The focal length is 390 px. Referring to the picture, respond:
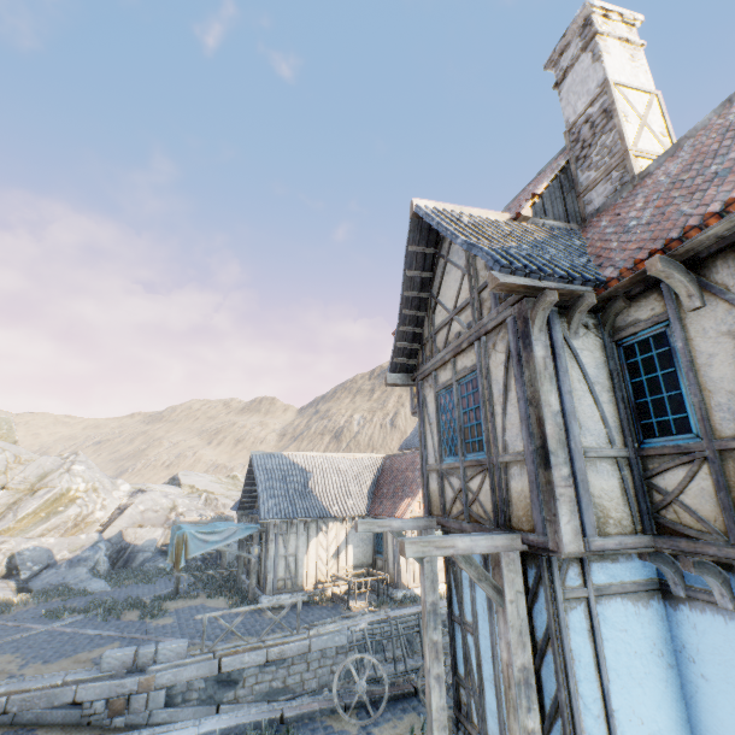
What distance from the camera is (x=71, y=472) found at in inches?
1066

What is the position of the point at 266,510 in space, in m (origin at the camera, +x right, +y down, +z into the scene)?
(-4.37, 6.24, 16.93)

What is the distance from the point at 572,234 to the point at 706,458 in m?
5.33

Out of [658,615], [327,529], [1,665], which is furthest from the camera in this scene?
[327,529]

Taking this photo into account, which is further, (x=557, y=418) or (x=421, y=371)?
(x=421, y=371)

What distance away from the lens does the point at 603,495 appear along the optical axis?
4.35 m

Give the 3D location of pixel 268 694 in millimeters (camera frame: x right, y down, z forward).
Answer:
(-2971, 9845, 11695)

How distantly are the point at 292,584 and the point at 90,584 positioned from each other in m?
11.1

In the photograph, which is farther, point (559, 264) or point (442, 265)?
point (442, 265)

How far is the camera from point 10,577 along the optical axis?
20130mm

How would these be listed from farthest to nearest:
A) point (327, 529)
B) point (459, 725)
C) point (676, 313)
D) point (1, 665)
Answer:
point (327, 529) → point (1, 665) → point (459, 725) → point (676, 313)

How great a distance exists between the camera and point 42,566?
20.9m

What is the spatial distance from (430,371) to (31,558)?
25.8 meters

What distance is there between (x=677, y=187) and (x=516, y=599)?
560 centimetres

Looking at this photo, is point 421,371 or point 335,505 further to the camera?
point 335,505

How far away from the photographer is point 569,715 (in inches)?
164

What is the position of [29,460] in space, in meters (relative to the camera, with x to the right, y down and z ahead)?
(-25.12, 6.96, 29.04)

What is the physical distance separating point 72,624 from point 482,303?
18.7 m

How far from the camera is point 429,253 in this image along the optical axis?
7949mm

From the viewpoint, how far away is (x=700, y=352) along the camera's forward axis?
393 centimetres

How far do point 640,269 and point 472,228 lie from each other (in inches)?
111

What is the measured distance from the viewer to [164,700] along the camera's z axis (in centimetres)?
1042

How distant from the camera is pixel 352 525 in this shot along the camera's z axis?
1873 cm
